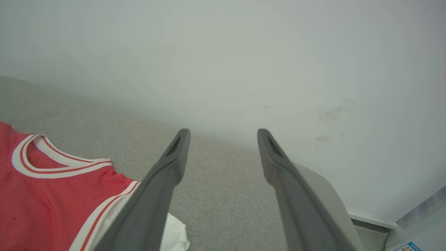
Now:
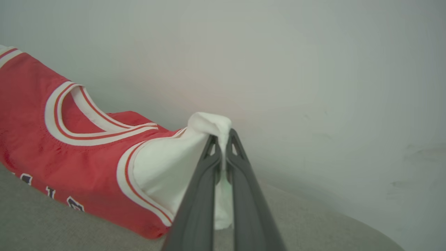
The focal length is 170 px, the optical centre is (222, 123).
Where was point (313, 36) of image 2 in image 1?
[261, 39]
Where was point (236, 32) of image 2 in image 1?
[211, 37]
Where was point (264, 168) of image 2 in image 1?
[238, 140]
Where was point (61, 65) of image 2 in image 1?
[65, 65]
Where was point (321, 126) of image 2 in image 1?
[274, 102]
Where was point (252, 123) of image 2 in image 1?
[226, 104]
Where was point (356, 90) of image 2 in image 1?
[293, 74]
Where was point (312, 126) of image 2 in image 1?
[268, 102]
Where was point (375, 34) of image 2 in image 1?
[299, 37]
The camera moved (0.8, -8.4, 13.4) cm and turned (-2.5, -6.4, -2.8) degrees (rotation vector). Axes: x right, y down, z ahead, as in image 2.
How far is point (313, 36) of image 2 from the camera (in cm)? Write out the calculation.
Same point in image 1: (261, 39)
Lens distortion: small
Without the rotation = (261, 39) rotated by (2.5, 6.4, 2.8) degrees = (287, 29)
Disparity in x = 287 - 313 = -26 px
Pixels from centre = 287 - 222 = 65 px
Depth = (focal length · move right - pixels from centre · move ahead) / disparity = (170 · 0.8 - 65 · 13.4) / (-26) = (136 - 871) / (-26) = -735 / (-26) = 28.3 cm
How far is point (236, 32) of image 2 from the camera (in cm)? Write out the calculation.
Same point in image 1: (211, 37)
Lens distortion: small
Without the rotation = (211, 37) rotated by (2.5, 6.4, 2.8) degrees = (234, 27)
Disparity in y = 27 - 32 = -5 px, too small to triangulate
Depth by eye ≈ 32.2 cm
